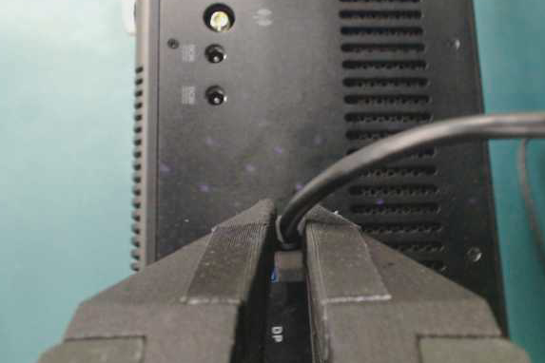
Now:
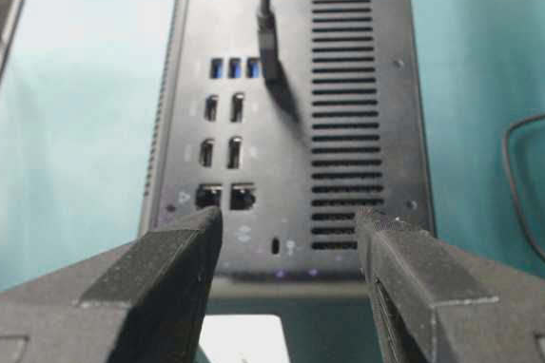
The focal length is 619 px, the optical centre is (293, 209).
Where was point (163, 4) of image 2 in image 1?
out of view
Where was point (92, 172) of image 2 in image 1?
[17, 192]
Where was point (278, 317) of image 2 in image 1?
out of view
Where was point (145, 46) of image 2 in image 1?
out of view
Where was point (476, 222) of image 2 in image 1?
hidden
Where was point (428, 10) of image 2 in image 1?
out of view
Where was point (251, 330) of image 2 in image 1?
out of view
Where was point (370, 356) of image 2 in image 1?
out of view
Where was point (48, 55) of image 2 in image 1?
out of view
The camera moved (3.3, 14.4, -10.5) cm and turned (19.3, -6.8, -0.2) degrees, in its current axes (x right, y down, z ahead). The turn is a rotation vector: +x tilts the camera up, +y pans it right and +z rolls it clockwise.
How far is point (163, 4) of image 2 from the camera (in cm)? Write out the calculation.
Match in image 1: out of view, so can't triangulate
Depth by eye ≈ 56.1 cm
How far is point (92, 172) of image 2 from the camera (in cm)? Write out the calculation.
Match in image 1: (17, 192)
Lens distortion: small
With the camera's turn undone = (17, 192) rotated by (-19.3, 6.8, 0.2) degrees = (90, 402)
Disparity in y = 402 - 172 = 230 px
Pixels from centre = 402 - 209 = 193 px
Depth = (focal length · move down - pixels from centre · move ahead) / disparity = (619 · 14.4 - 193 · (-10.5)) / 230 = (8913.6 - (-2026.5)) / 230 = 10940.1 / 230 = 47.6 cm
